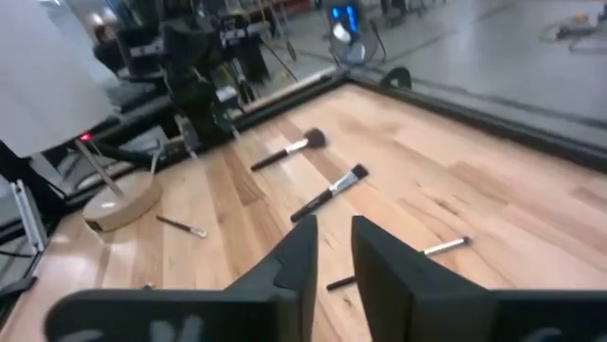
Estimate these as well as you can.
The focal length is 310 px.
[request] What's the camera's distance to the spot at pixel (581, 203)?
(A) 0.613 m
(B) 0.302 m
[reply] B
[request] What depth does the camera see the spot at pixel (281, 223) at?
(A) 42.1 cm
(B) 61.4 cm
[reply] A
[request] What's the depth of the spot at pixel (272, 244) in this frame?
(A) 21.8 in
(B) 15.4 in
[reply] B
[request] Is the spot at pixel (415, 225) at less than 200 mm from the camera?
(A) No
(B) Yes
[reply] A
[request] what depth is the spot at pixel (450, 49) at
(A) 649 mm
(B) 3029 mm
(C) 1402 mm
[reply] B
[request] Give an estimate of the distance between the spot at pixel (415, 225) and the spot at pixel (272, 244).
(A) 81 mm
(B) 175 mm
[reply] B
